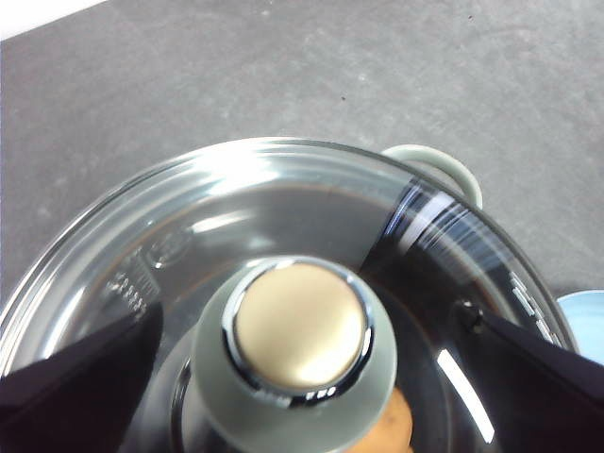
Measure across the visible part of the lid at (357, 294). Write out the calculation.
Physical size ≈ 23.8 cm
Edge pixels: (13, 294), (548, 294)
Size in the image = 548 − 13 = 535 px
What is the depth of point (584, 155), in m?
0.427
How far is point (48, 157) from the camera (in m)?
0.384
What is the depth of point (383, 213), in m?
0.233
